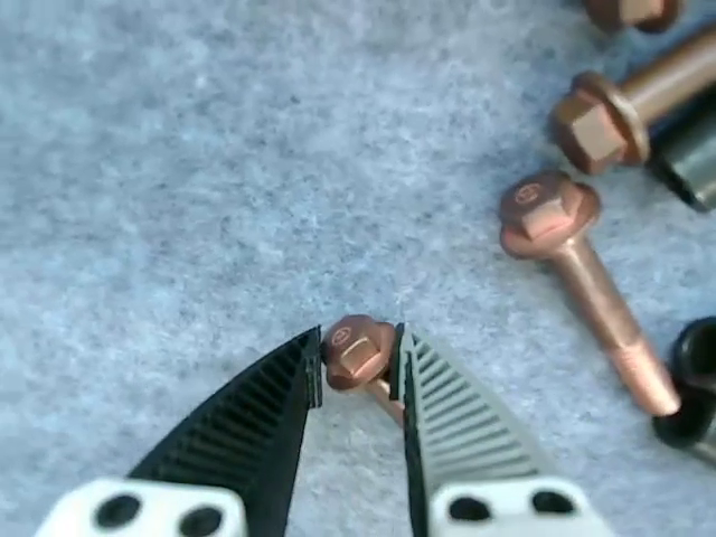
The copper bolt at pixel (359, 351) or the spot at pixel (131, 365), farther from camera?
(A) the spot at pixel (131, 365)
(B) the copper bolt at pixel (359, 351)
(A)

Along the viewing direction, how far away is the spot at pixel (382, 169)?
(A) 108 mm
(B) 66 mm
(A)

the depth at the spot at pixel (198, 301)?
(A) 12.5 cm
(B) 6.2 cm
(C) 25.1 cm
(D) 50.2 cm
(A)

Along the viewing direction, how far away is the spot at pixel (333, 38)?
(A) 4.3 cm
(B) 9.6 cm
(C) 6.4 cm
(B)

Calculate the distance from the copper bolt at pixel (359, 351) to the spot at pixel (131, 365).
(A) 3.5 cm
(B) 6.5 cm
(B)

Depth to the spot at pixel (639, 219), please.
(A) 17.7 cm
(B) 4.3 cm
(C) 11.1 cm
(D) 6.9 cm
(C)

